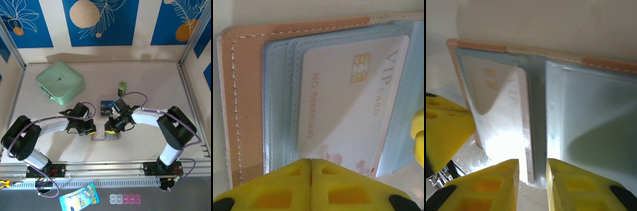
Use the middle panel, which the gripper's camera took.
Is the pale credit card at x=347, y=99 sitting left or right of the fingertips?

Right, as far as I can tell.

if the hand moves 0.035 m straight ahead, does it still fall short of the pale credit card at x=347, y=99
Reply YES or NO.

NO

